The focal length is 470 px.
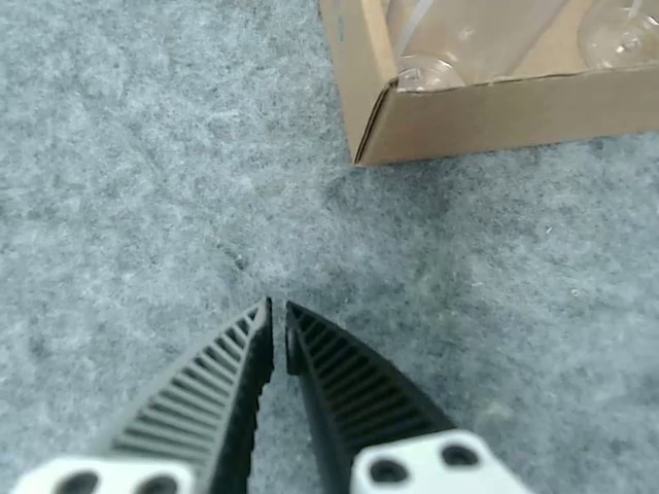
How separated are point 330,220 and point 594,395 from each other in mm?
111

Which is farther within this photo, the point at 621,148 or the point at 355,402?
the point at 621,148

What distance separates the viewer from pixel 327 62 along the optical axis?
17.0 cm

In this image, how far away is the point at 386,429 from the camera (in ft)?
0.281

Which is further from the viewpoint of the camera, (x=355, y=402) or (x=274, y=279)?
(x=274, y=279)

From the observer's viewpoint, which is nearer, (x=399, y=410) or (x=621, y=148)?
(x=399, y=410)

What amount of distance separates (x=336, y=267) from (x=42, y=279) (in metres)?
0.097

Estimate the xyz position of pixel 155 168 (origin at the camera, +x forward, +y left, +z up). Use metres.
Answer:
(0.161, 0.058, 0.026)

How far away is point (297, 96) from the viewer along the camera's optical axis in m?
0.168

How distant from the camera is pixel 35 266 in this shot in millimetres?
155

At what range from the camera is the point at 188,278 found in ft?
0.519

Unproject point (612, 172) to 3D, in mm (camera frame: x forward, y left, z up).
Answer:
(173, -106, 27)

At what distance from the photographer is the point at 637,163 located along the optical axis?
6.84 inches

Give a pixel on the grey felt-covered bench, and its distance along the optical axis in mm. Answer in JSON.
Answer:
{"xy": [125, 154], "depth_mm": 161}

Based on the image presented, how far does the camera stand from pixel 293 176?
0.164 meters

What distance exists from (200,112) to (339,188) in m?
0.056

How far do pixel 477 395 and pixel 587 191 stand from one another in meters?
0.084

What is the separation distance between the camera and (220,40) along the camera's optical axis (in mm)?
168
